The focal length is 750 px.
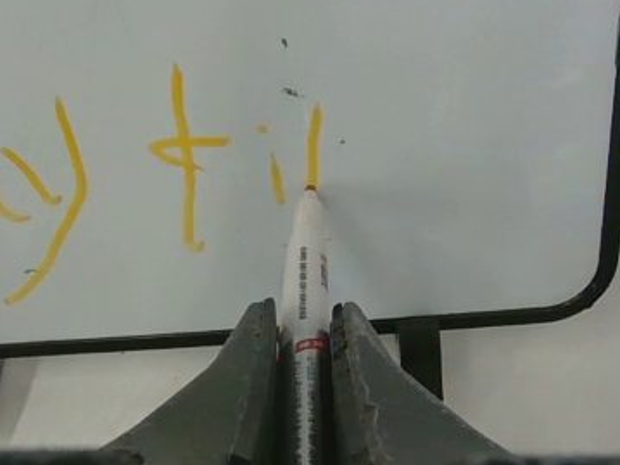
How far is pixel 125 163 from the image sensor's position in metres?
0.223

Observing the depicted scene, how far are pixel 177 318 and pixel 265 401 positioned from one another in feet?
0.514

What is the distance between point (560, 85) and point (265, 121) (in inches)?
3.25

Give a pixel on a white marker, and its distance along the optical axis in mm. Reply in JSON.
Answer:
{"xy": [306, 268], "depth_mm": 158}

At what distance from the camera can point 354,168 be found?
0.219 m

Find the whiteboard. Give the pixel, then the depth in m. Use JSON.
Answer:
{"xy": [449, 23], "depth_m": 0.197}

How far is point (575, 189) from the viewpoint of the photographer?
0.217m

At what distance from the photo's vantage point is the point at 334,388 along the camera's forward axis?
11.4 centimetres

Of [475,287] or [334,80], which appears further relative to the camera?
[475,287]

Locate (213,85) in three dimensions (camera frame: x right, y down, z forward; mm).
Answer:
(-27, -41, 210)

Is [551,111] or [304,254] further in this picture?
[551,111]

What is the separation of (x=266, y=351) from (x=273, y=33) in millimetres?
113

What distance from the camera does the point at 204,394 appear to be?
0.096 meters

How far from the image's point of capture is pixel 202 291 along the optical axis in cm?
24.3

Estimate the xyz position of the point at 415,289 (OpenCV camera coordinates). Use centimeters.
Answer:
(3.3, 1.8, 23.7)

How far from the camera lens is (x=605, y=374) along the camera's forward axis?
0.862 ft

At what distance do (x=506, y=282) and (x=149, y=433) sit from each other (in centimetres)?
16.9

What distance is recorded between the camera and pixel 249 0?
0.198 m

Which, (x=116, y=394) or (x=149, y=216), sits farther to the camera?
(x=116, y=394)
